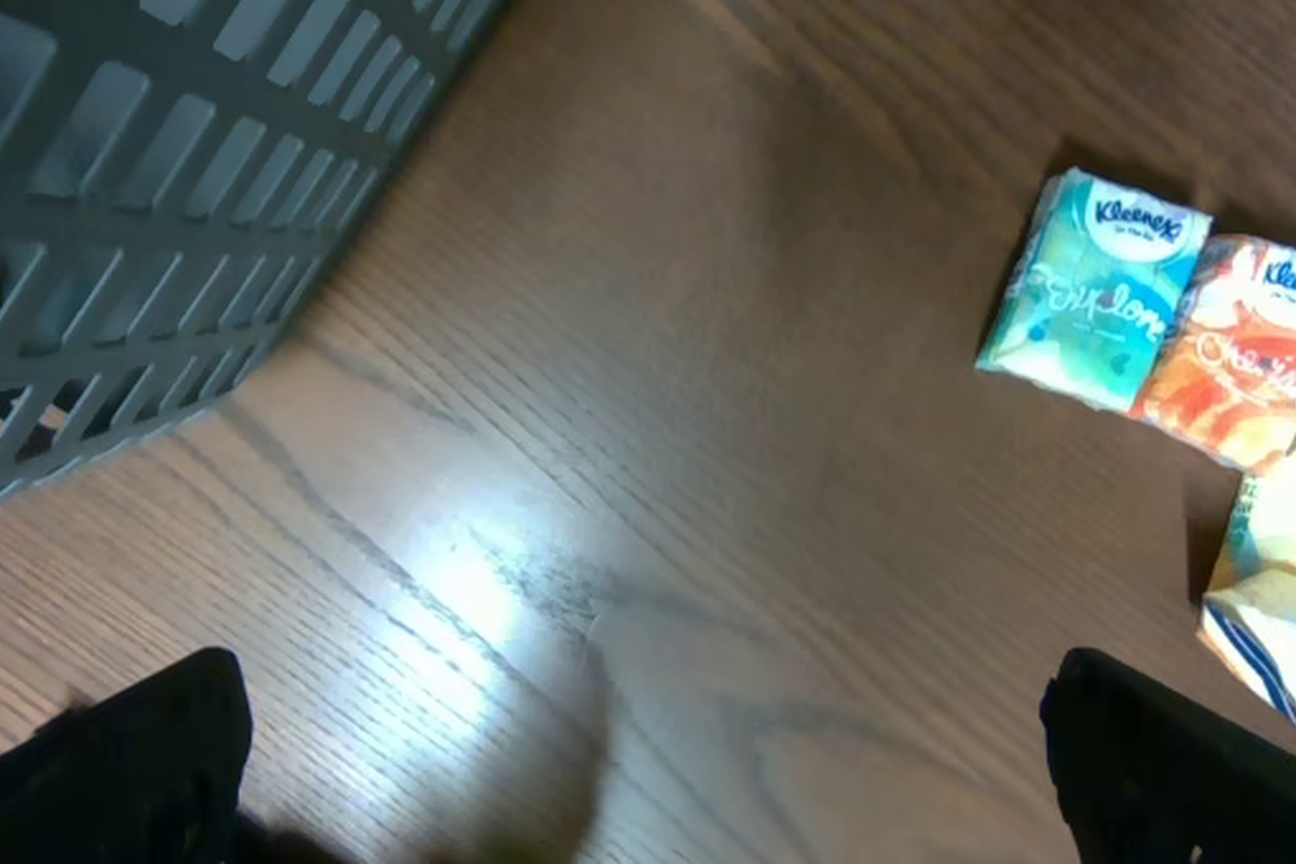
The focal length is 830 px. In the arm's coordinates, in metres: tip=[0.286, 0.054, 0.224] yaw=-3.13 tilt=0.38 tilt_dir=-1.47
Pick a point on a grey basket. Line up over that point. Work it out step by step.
Grey basket: pixel (120, 118)
Where the gripper would land: (656, 449)
Gap right in the image ≈ -0.098 m
Gap up in the image ≈ 0.082 m
Image right, in the arm's axes = (cos(yaw), sin(yaw)) = (cos(-3.13), sin(-3.13)) = (-1.000, -0.012)
Image up, in the arm's axes = (-sin(yaw), cos(yaw)) = (0.012, -1.000)
Move = gap right × image right + gap up × image up = -0.098 × (-1.000, -0.012) + 0.082 × (0.012, -1.000) = (0.099, -0.081) m
Goal = tip + move = (0.286, 0.054) + (0.099, -0.081) = (0.385, -0.027) m
Distance to move = √(0.099² + (-0.081)²) = 0.128 m
Lined up before moving (within 0.02 m)? 0.128 ≥ 0.02, so no
